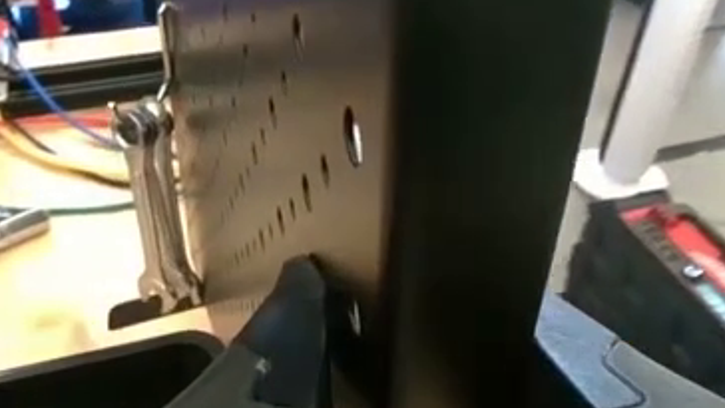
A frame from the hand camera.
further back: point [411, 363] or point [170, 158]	Point [170, 158].
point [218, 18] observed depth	0.163 metres.
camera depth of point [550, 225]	0.071 metres.
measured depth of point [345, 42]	0.073 metres.
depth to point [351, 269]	0.083 metres.
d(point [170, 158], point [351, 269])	0.210 metres.
